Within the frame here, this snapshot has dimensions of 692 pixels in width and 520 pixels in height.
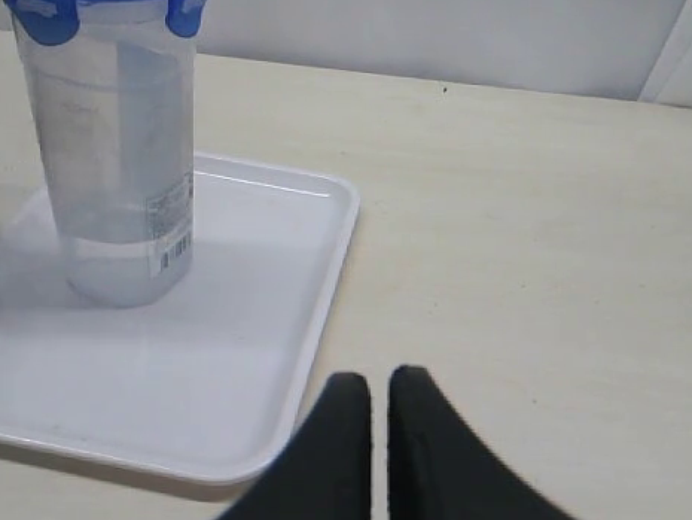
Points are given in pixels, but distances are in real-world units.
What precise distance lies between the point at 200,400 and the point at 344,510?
293 millimetres

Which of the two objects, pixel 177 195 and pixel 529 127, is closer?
pixel 177 195

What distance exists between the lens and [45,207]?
1.505ft

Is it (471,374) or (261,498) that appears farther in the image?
(471,374)

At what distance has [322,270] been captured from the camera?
17.42 inches

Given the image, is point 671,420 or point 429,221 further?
point 429,221

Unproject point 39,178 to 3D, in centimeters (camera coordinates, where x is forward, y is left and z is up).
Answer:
(49.1, 20.4, 5.5)

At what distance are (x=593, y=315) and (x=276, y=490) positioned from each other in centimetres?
38.9

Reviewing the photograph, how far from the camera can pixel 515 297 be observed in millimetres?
442

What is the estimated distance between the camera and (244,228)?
1.547 feet

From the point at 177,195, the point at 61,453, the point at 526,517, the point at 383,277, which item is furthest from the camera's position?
the point at 383,277

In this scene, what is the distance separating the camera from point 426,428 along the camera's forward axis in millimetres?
93

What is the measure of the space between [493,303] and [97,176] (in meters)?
0.232

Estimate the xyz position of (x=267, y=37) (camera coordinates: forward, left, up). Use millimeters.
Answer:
(684, 74, 207)

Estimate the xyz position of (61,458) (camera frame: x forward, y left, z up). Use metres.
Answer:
(0.321, 0.123, -0.086)

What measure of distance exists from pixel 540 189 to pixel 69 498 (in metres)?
0.387

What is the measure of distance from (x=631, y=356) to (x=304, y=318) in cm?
18.4

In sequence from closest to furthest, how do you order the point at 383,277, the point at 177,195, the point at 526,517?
the point at 526,517 < the point at 177,195 < the point at 383,277

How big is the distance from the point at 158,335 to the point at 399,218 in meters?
0.189

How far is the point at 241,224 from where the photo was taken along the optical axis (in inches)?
18.66

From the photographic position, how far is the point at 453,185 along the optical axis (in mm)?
542

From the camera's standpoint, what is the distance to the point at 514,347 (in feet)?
1.332

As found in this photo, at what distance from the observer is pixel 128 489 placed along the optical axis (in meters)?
0.313
